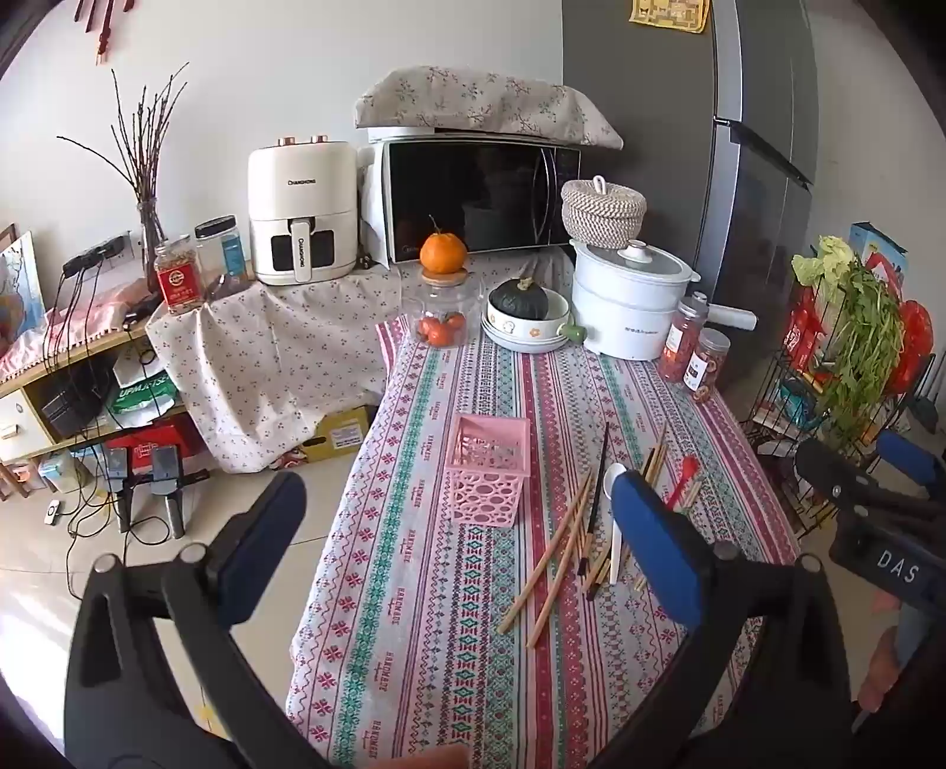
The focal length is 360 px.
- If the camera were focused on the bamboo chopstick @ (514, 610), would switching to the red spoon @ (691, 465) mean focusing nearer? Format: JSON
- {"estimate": "no"}
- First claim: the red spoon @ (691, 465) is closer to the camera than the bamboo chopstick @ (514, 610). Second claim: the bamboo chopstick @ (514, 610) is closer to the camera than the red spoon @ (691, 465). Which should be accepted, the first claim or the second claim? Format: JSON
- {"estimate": "the second claim"}
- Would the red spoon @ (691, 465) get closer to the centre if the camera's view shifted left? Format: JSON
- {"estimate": "no"}
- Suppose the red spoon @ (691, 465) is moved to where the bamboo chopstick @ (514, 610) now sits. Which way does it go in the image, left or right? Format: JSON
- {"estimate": "left"}
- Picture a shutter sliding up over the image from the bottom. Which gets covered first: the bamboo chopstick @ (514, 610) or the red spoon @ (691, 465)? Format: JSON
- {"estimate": "the bamboo chopstick"}
